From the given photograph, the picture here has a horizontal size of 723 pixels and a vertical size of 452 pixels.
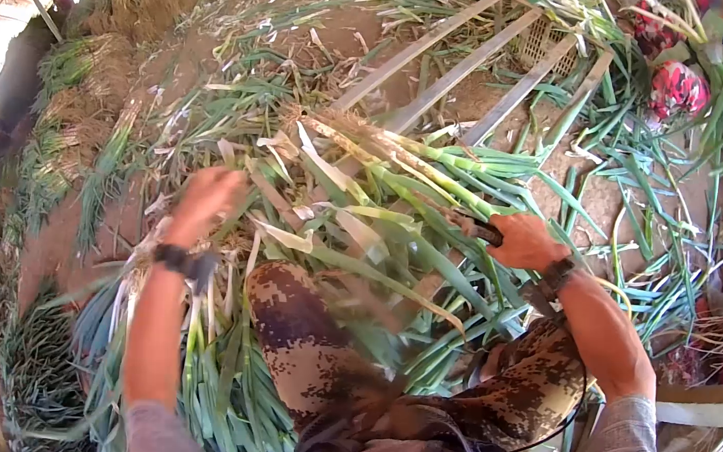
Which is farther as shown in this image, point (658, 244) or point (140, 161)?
point (140, 161)

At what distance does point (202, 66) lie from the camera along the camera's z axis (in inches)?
57.19

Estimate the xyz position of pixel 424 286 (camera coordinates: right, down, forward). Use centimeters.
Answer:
(12.9, 12.7, 63.1)

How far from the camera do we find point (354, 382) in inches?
20.57

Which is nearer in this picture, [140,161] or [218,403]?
[218,403]

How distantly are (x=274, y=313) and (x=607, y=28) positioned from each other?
1605mm

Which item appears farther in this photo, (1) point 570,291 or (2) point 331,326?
(2) point 331,326

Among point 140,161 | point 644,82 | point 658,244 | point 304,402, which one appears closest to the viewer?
point 304,402

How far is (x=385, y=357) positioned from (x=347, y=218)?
1.387 ft

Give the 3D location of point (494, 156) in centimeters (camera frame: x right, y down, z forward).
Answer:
(30.6, -15.9, 66.4)

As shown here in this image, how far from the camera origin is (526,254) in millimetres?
422

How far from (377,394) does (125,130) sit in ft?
6.249

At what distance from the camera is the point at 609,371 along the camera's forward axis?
10.29 inches

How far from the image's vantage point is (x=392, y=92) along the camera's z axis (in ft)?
3.896

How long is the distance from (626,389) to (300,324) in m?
0.476

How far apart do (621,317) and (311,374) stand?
0.471 m

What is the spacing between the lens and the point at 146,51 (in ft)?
5.628

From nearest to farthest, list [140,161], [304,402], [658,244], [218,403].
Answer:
[304,402] → [218,403] → [658,244] → [140,161]

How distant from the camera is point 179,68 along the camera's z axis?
158.0 cm

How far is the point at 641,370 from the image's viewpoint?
0.739 ft

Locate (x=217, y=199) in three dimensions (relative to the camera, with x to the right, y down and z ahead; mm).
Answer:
(-205, -36, 410)

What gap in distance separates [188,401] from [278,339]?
1.598 feet

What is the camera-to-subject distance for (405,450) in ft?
0.970
